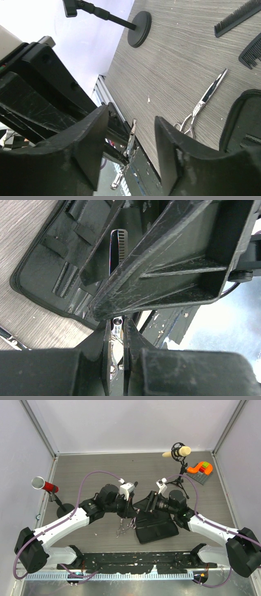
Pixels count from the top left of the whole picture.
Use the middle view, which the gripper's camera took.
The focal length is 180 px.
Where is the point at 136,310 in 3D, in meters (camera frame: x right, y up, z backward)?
(0.004, -0.008, -0.110)

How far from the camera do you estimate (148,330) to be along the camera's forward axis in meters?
0.378

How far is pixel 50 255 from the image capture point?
0.844 feet

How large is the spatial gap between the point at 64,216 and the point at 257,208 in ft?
0.837

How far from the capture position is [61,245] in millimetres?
262

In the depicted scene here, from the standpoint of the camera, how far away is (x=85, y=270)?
137 mm

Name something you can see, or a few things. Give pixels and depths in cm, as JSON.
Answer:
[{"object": "open case", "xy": [48, 269], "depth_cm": 25.7}]

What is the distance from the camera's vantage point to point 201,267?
10.5 cm

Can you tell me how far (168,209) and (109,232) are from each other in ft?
0.173

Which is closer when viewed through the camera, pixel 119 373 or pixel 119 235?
pixel 119 235

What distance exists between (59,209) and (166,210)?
235mm

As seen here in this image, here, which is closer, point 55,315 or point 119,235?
point 119,235

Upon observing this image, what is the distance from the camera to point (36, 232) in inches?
10.27

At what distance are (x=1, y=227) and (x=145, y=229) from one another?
0.720ft

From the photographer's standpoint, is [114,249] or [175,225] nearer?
[175,225]

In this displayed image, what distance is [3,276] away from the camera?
0.236 m

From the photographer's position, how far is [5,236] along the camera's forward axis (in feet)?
0.779

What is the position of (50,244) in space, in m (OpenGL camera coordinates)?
(-0.118, 0.078, -0.252)
